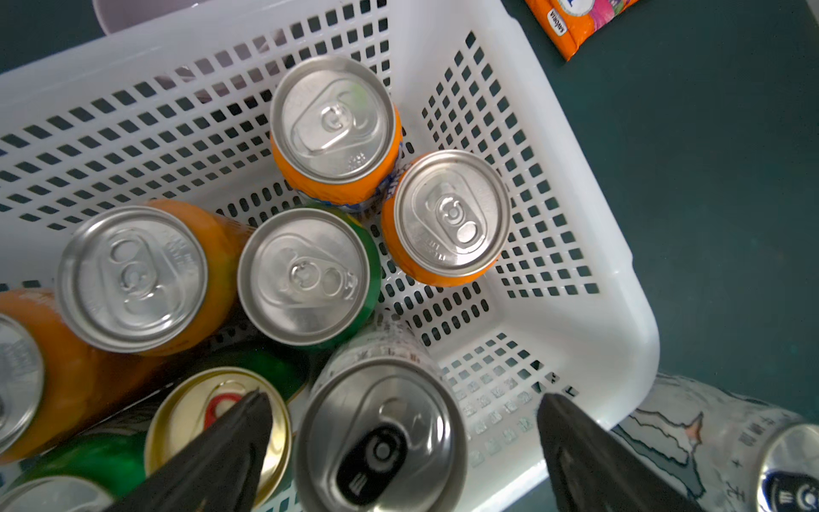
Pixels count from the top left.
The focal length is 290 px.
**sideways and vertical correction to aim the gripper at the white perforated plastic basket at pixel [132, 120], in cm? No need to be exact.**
15 left; 8 up

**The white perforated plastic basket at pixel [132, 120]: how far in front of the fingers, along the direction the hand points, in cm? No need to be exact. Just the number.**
11

